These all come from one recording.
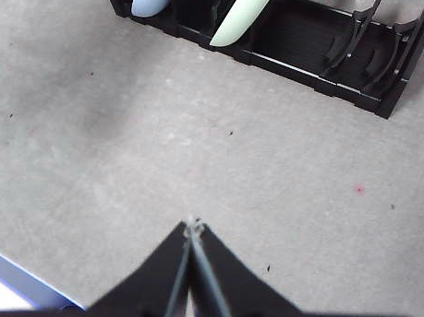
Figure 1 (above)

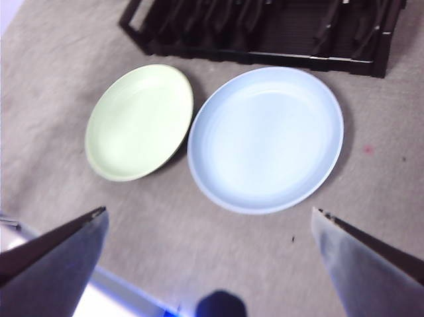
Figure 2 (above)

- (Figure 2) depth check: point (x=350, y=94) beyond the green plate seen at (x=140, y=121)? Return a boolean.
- false
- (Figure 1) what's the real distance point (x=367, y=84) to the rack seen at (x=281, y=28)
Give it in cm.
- From point (x=367, y=84) to the rack seen at (x=281, y=28) it is 13.8 centimeters.
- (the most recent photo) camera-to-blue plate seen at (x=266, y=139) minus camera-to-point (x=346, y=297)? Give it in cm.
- Relative to the camera, the blue plate seen at (x=266, y=139) is deeper than point (x=346, y=297) by 34.6 centimeters.
